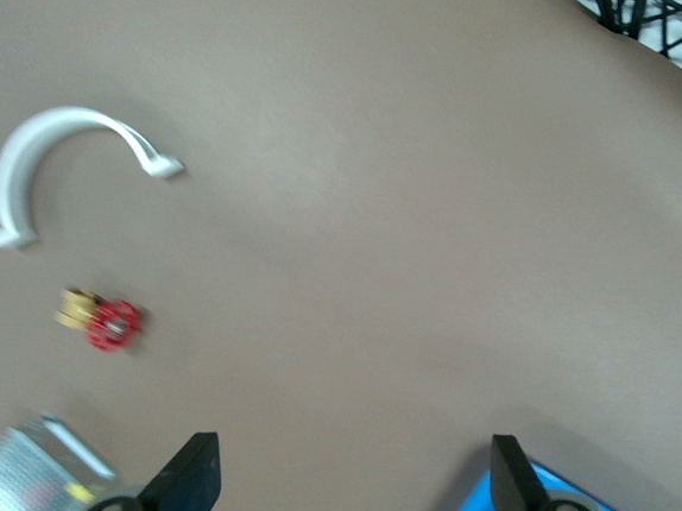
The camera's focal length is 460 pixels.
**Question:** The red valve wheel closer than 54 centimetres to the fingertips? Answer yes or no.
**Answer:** Yes

